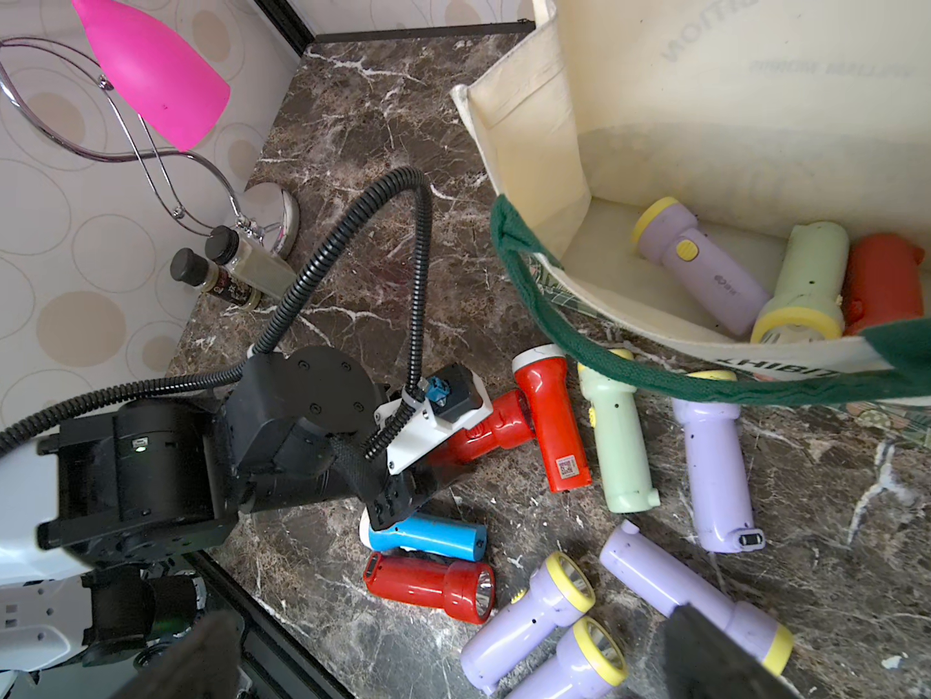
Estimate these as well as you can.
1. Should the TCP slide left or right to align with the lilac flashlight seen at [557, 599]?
Right.
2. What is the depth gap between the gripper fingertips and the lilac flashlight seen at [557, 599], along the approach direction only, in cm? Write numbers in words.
Sixteen centimetres.
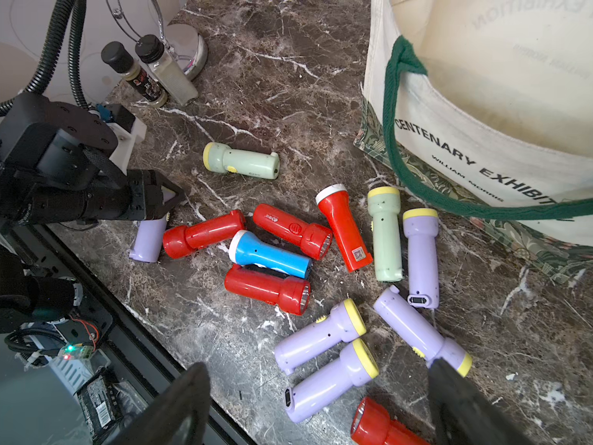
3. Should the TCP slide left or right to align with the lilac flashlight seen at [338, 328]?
Right.
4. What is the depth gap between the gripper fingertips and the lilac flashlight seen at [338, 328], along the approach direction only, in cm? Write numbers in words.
Seventeen centimetres.
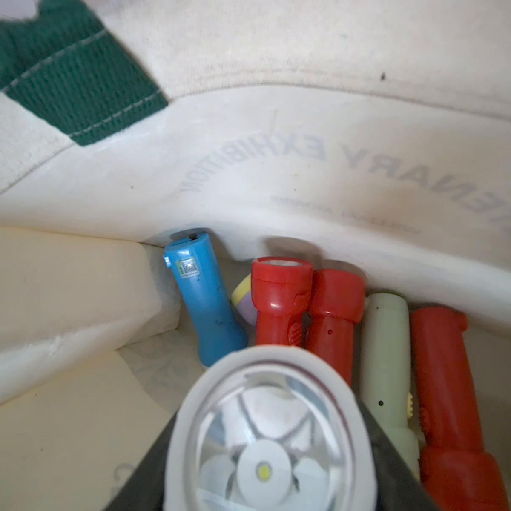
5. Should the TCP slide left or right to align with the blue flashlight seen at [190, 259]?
Left.
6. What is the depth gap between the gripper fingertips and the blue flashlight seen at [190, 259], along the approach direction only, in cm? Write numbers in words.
Thirteen centimetres.
